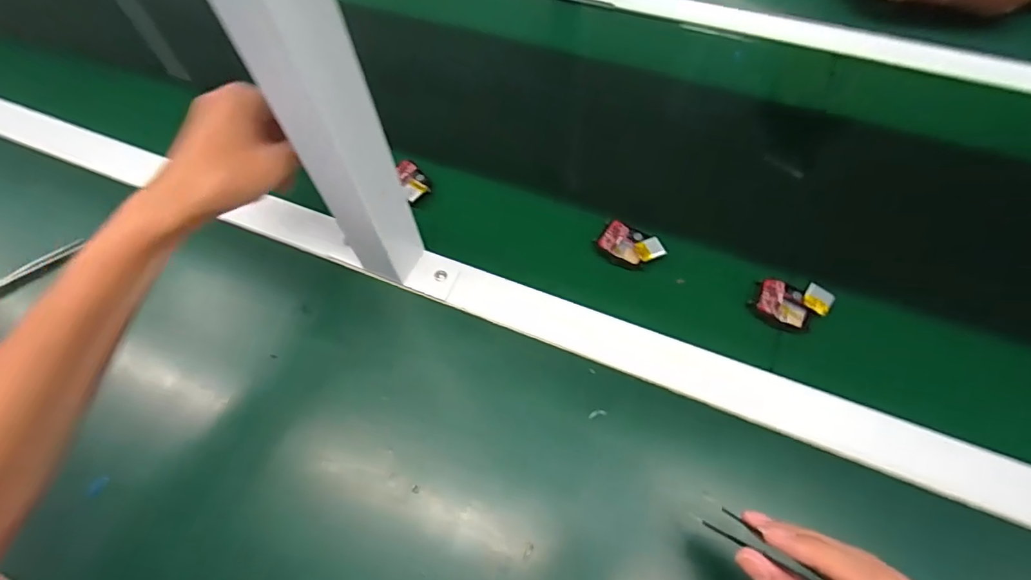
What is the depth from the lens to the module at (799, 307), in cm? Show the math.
Opposite edges: (753, 304), (833, 304)
Real size across the line of sight ~ 6.4 cm
Size in pixels = 833 - 753 = 80 px
Focal length ~ 510 px
Depth = focal length * real size / size in pixels = 510 * 6.4 / 80 = 40.8 cm
